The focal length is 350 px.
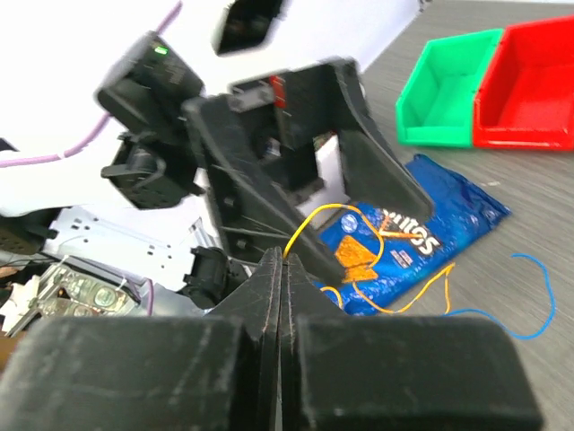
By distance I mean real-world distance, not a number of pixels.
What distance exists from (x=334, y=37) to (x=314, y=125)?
66.5 centimetres

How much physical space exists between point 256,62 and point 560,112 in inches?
21.85

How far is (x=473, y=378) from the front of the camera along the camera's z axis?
0.102 feet

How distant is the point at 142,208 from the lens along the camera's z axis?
0.350m

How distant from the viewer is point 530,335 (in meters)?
0.378

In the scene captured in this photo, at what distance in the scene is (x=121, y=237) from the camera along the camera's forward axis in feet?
1.637

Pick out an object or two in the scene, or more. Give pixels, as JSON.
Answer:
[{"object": "blue strand", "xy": [552, 302]}]

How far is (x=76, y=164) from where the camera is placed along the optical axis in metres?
0.344

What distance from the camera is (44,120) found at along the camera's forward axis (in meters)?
0.642

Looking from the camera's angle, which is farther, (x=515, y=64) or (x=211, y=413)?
(x=515, y=64)

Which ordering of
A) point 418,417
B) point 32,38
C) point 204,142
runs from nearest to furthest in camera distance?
point 418,417, point 204,142, point 32,38

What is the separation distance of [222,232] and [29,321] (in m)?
1.221

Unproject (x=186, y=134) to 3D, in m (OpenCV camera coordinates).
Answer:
(-0.082, -0.066, 0.285)

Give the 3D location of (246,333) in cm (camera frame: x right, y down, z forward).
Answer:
(-0.5, 1.4, 4.1)

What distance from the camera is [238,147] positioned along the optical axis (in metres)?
0.188

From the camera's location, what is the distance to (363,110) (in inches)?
9.46

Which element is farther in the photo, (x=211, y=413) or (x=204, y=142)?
(x=204, y=142)

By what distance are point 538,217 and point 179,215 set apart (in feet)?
2.379
